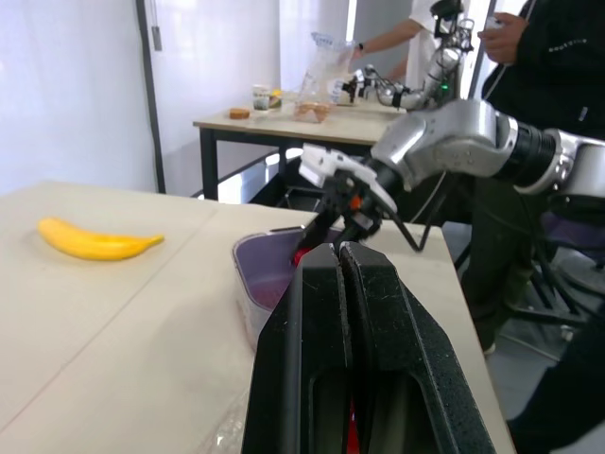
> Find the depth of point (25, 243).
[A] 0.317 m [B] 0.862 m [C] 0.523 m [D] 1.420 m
C
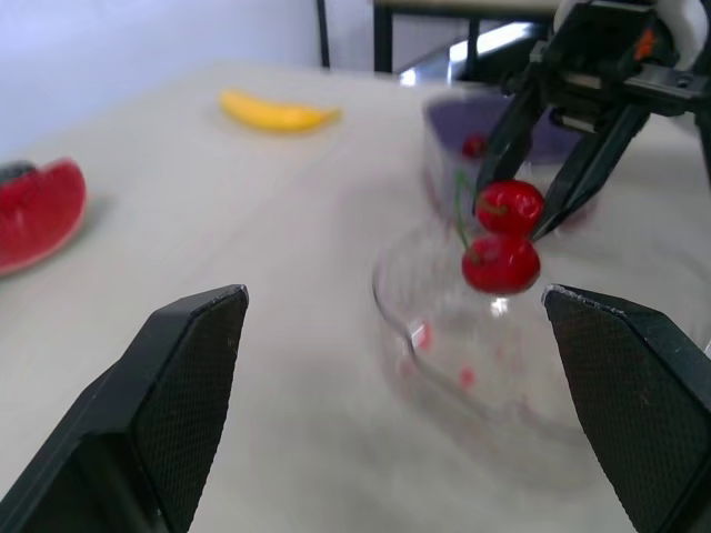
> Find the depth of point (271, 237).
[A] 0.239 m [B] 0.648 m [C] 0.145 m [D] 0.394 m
D
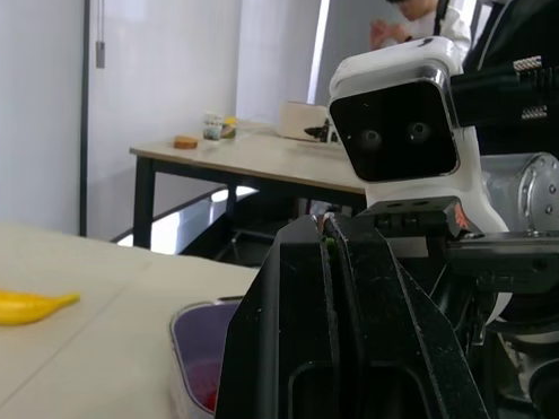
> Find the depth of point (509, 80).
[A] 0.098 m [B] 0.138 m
B
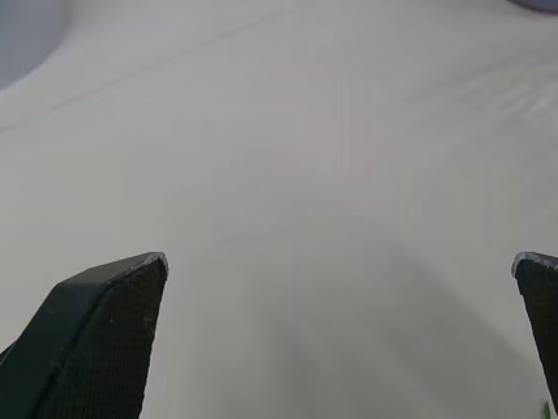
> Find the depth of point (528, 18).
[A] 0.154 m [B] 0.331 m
B
